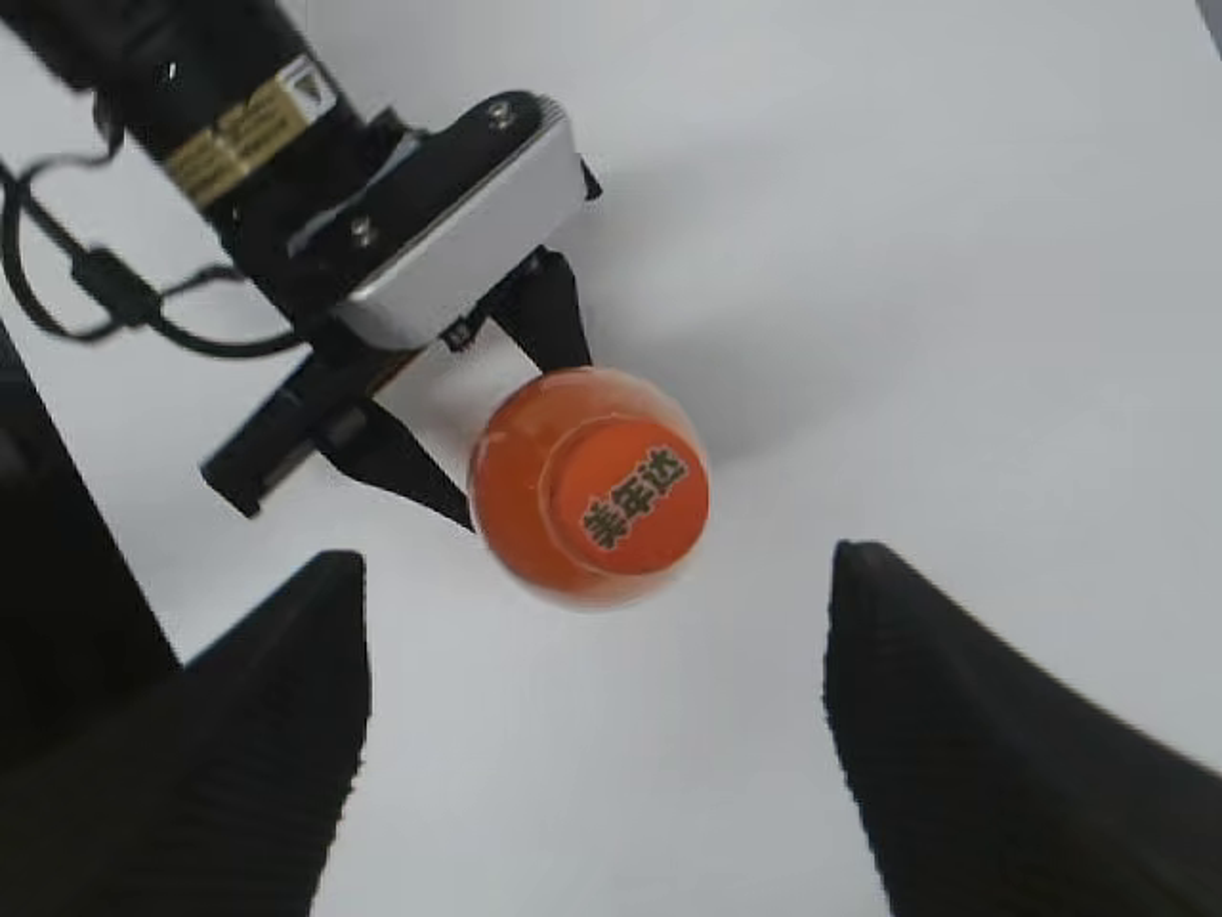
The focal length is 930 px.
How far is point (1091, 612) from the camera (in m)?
0.431
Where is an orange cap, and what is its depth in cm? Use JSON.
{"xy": [625, 505], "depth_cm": 17.1}
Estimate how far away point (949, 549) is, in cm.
42.7
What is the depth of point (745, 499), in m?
0.420
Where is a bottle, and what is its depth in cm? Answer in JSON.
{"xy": [587, 463], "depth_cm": 17.3}
